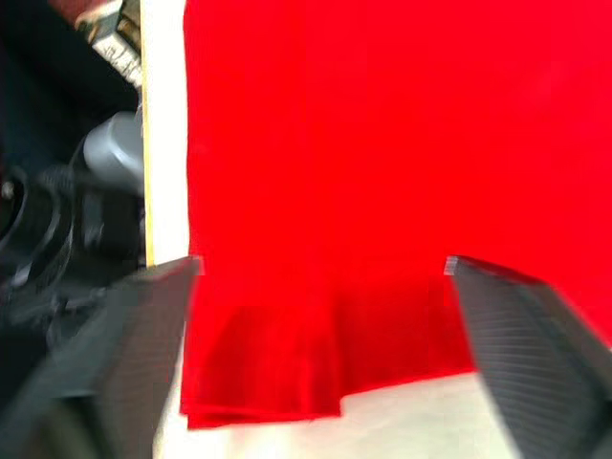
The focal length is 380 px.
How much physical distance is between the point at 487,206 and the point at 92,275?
0.27 m

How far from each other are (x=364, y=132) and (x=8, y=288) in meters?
0.28

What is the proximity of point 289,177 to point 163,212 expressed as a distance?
0.223ft

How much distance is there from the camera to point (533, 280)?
7.3cm

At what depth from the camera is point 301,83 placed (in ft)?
0.58

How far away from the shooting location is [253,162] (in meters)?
0.17

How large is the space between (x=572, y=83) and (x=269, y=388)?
14.6 centimetres

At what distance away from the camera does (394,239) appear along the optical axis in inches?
5.04

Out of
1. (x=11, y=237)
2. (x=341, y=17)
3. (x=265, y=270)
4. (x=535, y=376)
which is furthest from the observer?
(x=11, y=237)

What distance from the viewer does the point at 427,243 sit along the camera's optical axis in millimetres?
123

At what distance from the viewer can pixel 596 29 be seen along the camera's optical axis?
13.3 cm

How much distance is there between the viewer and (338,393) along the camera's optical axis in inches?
4.44

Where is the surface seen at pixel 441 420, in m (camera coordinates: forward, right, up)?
(0.102, 0.037, -0.052)

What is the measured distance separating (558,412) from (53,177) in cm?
33.1

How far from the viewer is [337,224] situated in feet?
0.46

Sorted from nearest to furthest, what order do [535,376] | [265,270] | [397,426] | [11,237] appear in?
1. [535,376]
2. [397,426]
3. [265,270]
4. [11,237]

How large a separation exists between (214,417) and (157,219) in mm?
99

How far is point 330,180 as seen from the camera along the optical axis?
0.486 ft

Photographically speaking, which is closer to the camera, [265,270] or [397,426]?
[397,426]

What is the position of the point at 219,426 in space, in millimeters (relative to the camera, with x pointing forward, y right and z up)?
(121, -28, -64)

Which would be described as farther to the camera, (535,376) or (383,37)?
(383,37)

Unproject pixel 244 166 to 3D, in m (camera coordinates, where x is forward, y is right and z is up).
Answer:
(0.168, -0.028, 0.028)

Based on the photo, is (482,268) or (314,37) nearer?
(482,268)
